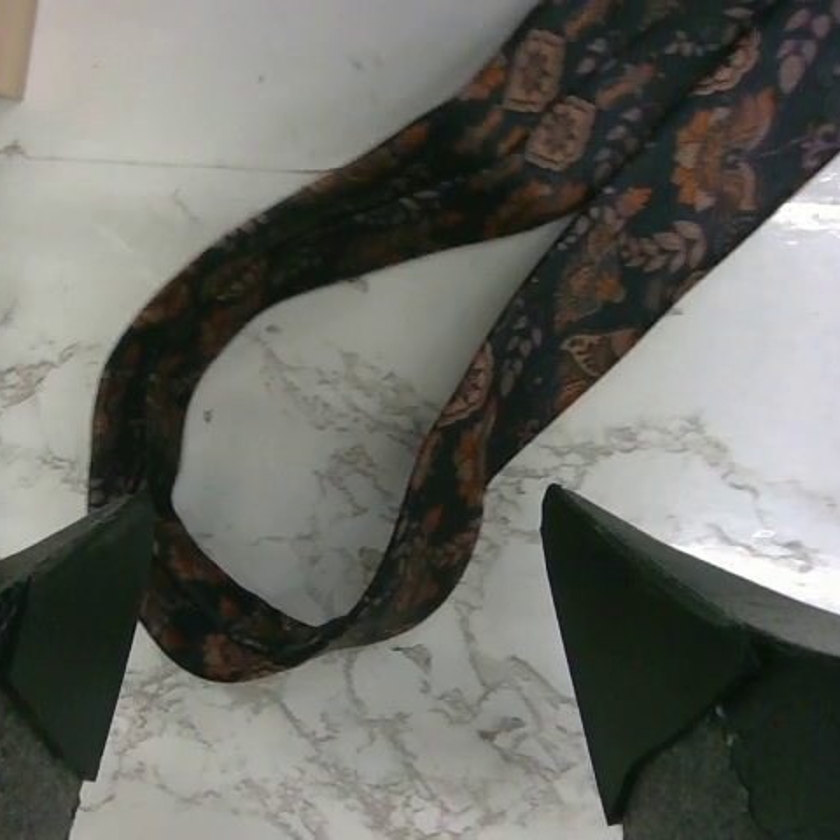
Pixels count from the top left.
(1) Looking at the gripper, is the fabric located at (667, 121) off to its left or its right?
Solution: Right
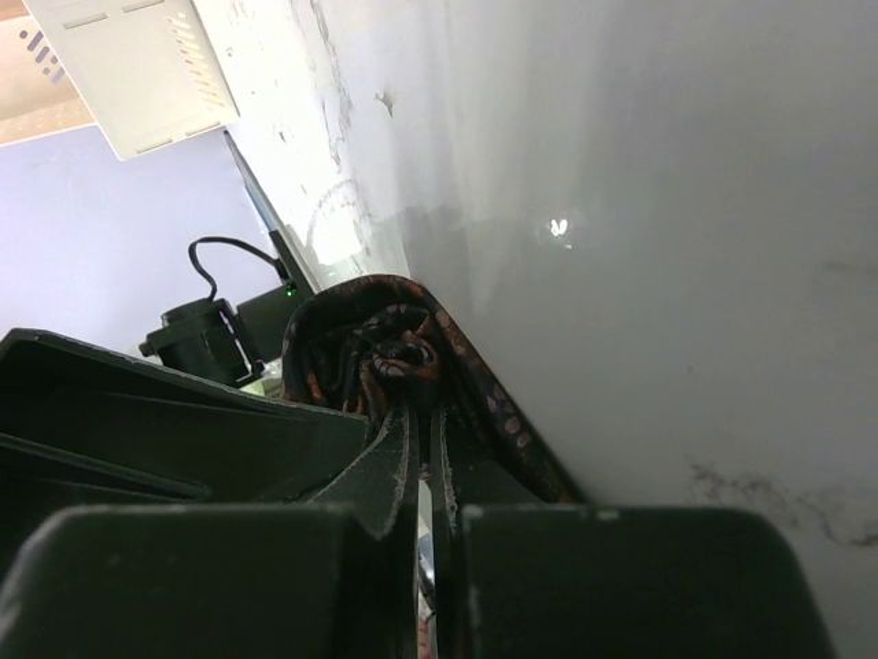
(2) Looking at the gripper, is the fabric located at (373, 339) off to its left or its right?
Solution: Left
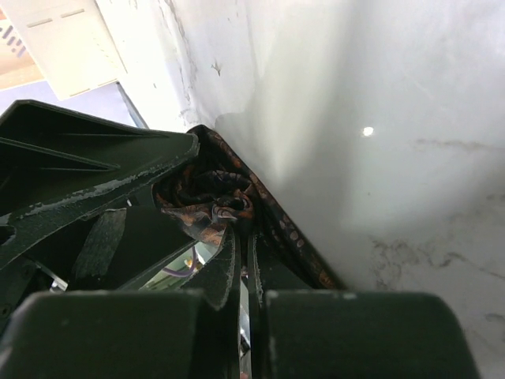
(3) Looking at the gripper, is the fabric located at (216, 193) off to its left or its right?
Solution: Left
